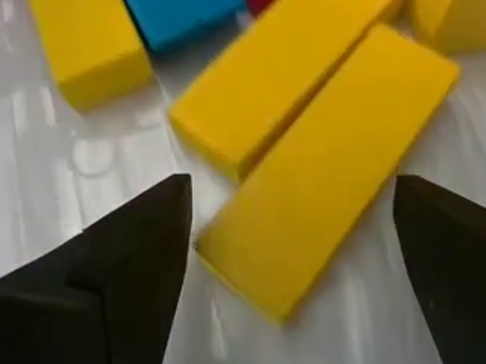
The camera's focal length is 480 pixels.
Q1. Need to know how long the long yellow block is before moving on. In cm, please.
A1. 7.6

Q2. teleop here, will the long yellow block fit between the pads at 1.2 centimeters open? True or false?
A2. False.

Q3. What's the distance to the long yellow block from the camera position in cm?
A3. 11.0

